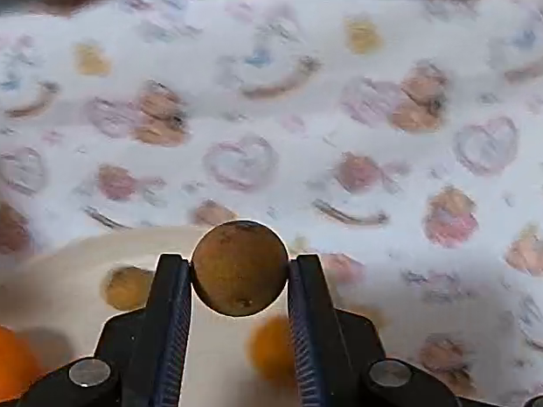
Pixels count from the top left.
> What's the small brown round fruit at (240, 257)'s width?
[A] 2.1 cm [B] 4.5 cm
[A] 2.1 cm
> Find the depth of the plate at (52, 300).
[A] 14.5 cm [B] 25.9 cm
[B] 25.9 cm
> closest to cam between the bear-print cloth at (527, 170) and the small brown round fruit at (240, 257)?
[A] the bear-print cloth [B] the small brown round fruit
[B] the small brown round fruit
